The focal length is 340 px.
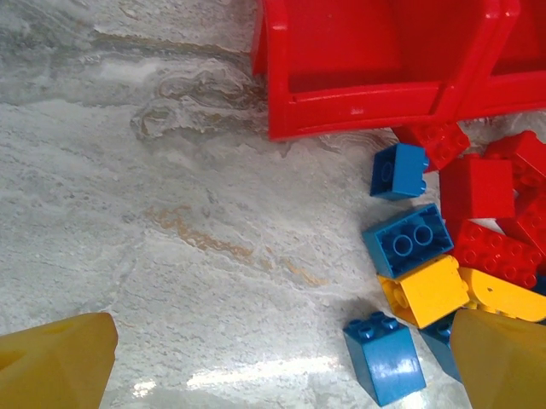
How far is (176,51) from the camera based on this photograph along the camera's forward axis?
0.22 metres

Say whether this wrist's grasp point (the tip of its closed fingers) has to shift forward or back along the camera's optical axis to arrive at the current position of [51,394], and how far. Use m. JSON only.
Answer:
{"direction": "back", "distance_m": 0.023}

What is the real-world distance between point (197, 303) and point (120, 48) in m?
0.17

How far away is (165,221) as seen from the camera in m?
0.21

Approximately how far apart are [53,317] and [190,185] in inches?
4.41

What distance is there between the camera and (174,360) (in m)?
0.20

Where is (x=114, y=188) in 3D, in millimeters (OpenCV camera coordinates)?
(-101, -10, 206)

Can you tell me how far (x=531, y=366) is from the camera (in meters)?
0.07

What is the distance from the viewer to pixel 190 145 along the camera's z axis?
8.50 inches

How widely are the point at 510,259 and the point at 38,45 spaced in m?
0.34

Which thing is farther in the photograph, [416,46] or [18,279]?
[416,46]

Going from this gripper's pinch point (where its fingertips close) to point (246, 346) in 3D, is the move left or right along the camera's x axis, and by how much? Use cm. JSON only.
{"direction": "left", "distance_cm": 2.1}

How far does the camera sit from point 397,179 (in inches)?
8.04

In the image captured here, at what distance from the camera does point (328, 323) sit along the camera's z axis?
223 millimetres

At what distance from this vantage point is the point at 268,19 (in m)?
0.15

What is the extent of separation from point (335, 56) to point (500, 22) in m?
0.10

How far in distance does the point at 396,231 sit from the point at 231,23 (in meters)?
0.18

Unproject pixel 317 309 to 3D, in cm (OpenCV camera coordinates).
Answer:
(2.7, 7.0, 22.2)

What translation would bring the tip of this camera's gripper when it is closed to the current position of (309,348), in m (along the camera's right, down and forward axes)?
(0.020, 0.060, 0.126)

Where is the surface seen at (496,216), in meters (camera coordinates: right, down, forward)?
(0.141, 0.007, 0.214)

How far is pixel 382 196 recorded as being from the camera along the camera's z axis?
22.7 cm

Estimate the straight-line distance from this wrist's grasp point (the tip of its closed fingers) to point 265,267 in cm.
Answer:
12.6

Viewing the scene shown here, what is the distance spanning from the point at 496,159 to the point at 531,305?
0.10 metres

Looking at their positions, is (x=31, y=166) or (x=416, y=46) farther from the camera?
(x=416, y=46)
